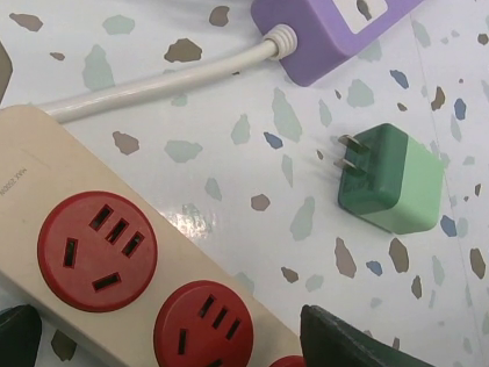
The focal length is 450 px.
Operator: Would you be wrong to say the purple plastic power strip at <360, 5> is in neither the centre nor the right of the picture?
Robot: yes
Operator: To drag the purple plastic power strip at <360, 5> toward the centre of the photo, which way should it be pulled, right or left?
Robot: left
